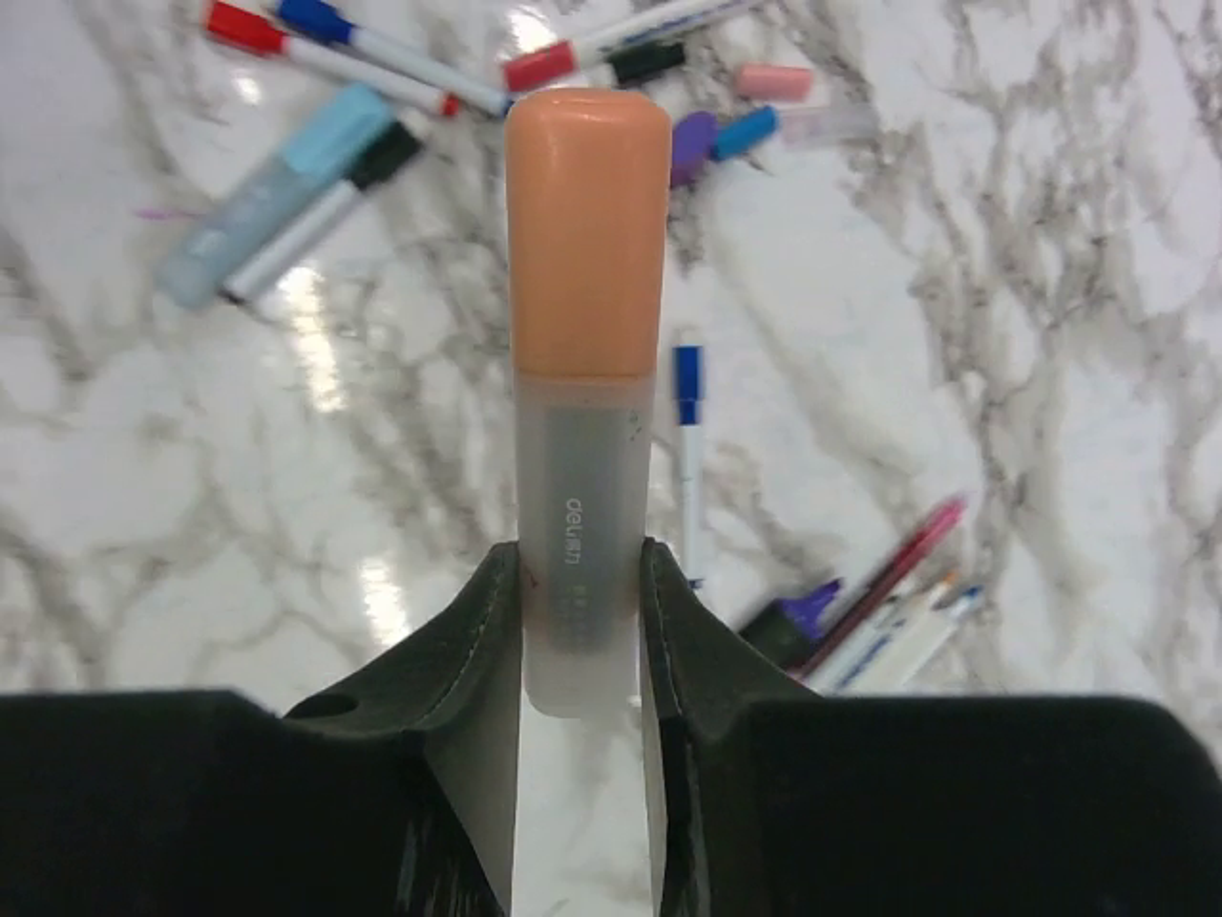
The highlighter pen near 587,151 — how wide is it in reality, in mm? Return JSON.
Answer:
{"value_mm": 22}
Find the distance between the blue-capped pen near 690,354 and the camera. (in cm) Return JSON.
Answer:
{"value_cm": 31.3}
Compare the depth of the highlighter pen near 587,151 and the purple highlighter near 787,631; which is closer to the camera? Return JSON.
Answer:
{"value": "highlighter pen"}
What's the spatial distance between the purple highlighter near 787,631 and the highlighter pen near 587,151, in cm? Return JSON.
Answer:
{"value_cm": 25.7}
